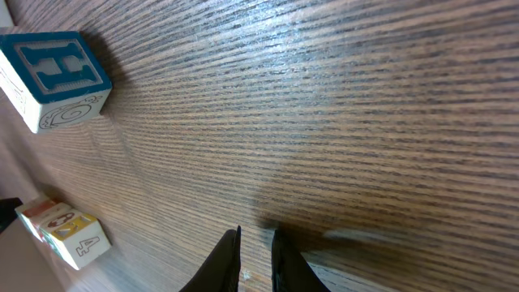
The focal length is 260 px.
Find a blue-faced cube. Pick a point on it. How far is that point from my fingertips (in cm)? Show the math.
Where the fingertips would meet: pixel (256, 241), depth ≈ 9.5 cm
Blue-faced cube: pixel (54, 82), depth ≈ 10.3 cm
Forward = object depth − fingertip depth = 10.3 − 9.5 = 0.8 cm
Right of the fingertips ≈ -8.0 cm
Down from the fingertips ≈ -6.0 cm
Straight-line distance = √(forward² + right² + down²) = √(0.8² + (-8.0)² + (-6.0)²) = 10.0 cm
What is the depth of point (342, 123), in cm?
6.5
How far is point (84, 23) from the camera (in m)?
0.110
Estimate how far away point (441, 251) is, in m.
0.064
